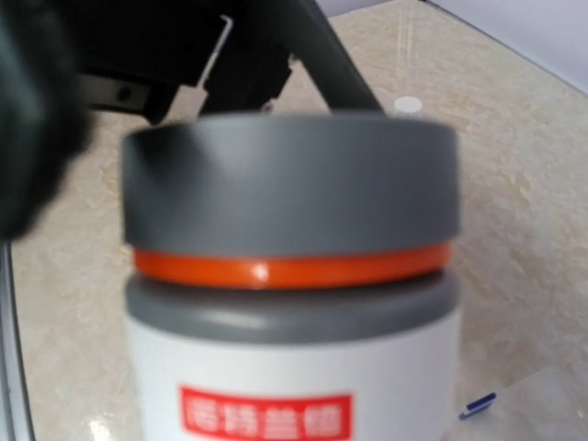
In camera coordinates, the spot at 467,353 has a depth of 337 millimetres.
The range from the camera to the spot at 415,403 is 53 millimetres.
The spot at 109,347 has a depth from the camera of 368 millimetres.
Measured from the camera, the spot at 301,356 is 49 millimetres away.
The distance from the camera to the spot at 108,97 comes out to 141 millimetres.
